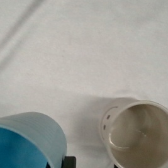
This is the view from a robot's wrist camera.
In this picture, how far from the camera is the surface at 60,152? 16.6 centimeters.
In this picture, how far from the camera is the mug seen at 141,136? 38.7 centimeters.
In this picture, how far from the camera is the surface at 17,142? 20.6 centimeters.
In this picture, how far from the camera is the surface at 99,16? 37.9 centimeters.
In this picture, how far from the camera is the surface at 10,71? 36.8 centimeters.
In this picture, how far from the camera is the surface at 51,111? 37.7 centimeters.
